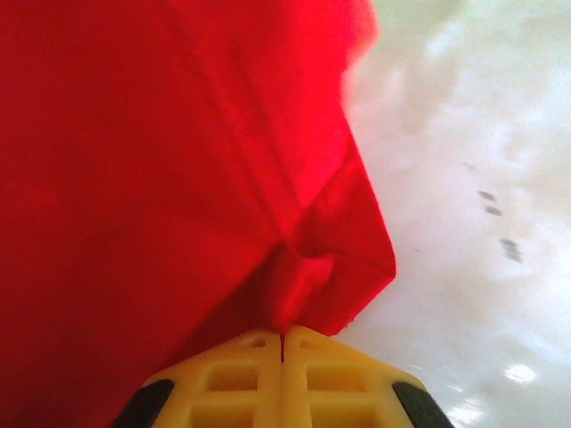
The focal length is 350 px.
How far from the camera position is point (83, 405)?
0.10 meters

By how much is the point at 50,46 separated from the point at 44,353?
0.306 feet

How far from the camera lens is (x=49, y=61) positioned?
0.358 ft

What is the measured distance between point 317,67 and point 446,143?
4.4 cm

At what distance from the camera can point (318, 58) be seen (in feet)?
0.34

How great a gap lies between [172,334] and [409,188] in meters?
0.08

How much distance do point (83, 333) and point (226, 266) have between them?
1.76 inches

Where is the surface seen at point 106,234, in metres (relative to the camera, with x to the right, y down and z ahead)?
(-0.050, 0.005, 0.102)

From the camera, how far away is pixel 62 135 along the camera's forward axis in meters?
0.11

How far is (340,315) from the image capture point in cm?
9.4

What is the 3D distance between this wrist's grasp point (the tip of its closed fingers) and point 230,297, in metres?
0.02

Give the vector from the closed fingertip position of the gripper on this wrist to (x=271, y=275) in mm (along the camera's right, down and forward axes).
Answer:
(-3, -18, 2)

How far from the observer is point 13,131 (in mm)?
107

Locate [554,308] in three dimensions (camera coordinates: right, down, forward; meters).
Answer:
(0.072, 0.024, 0.091)

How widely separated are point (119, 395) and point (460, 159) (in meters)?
0.12

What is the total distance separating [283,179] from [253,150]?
0.01 meters

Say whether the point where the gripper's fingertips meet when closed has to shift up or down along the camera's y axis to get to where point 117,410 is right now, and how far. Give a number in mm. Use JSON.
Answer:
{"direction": "down", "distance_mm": 18}

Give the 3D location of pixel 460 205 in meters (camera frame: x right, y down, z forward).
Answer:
(0.050, -0.003, 0.096)

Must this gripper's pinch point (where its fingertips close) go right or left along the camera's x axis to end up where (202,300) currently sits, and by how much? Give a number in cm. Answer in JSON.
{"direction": "left", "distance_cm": 2.2}

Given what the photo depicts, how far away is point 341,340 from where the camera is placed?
0.305 ft

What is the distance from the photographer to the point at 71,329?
0.322 feet

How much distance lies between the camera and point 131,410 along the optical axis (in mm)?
56
